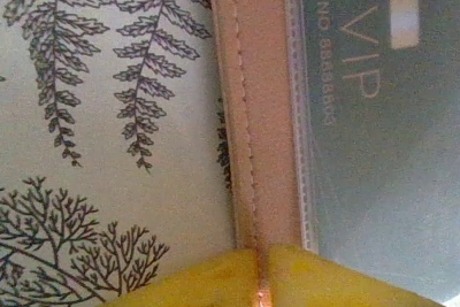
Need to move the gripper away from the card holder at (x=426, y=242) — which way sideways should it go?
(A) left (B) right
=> (A) left
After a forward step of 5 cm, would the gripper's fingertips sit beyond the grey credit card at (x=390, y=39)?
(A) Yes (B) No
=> (A) Yes
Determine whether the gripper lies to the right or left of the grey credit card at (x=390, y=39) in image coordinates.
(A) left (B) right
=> (A) left
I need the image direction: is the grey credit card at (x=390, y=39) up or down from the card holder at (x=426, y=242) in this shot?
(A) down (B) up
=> (B) up
